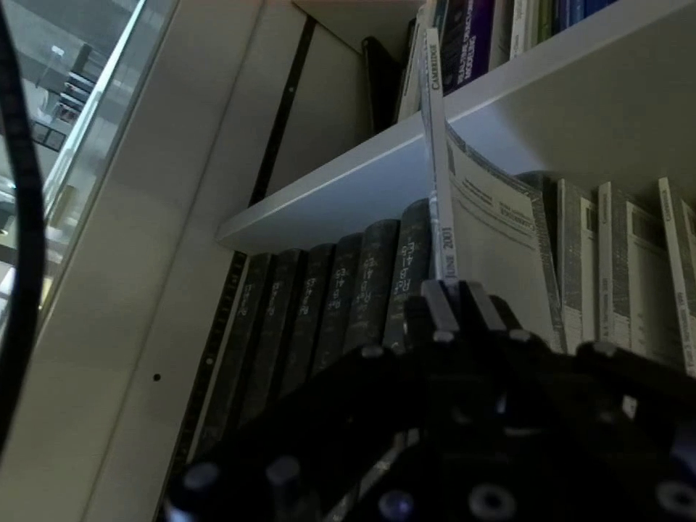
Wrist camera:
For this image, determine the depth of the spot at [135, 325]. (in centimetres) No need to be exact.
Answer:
54
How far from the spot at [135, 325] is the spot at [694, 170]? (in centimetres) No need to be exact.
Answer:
52
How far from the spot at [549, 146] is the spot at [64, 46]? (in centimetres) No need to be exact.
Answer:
464
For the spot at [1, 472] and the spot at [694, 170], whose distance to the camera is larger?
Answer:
spot at [1, 472]
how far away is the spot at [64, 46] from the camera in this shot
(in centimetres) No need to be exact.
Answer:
397
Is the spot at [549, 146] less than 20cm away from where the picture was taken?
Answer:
No
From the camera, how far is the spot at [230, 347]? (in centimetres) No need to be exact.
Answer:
57
